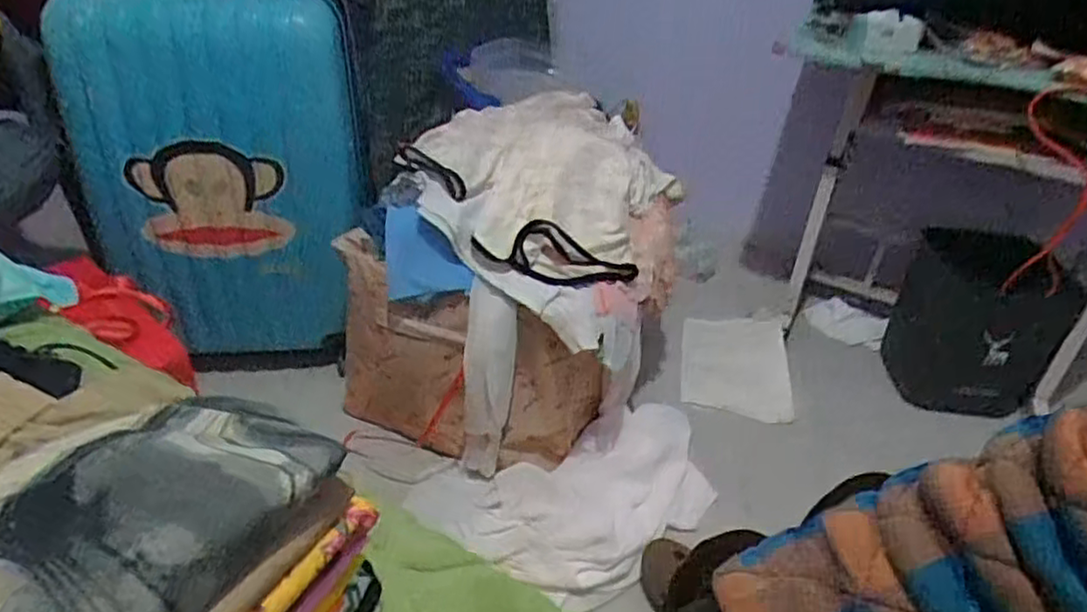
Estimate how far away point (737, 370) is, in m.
1.369
